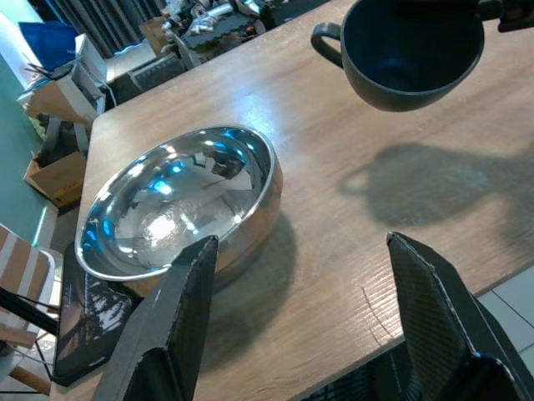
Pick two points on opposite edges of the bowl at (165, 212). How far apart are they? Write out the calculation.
True span: about 16.8 cm
Opposite edges: (84, 222), (280, 199)
Apparent span = sqrt((280 - 84)^2 + (222 - 199)^2) = 197 px
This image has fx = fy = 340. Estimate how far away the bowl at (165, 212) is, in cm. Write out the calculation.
Distance from the camera = focal length * true span / apparent span = 340 * 16.8 / 197 = 29.0 cm
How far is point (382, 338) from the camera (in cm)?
22.0
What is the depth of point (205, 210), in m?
0.310
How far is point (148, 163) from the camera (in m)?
0.333
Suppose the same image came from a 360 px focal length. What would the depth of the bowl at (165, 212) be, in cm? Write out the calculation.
Distance from the camera = focal length * true span / apparent span = 360 * 16.8 / 197 = 30.7 cm
